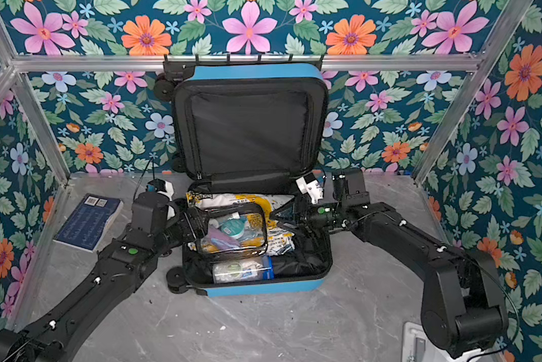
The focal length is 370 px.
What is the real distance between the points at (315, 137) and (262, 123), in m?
0.145
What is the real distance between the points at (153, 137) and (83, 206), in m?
0.299
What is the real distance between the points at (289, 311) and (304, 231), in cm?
22.0
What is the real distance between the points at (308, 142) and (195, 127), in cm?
30.0
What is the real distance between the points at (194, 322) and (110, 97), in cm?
64.8
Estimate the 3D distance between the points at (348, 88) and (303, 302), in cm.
58.9
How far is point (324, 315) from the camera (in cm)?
93.0
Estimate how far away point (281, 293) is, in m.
0.960
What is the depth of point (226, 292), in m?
0.915
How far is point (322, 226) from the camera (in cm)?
82.2
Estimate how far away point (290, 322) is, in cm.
91.5
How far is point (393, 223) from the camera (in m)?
0.645
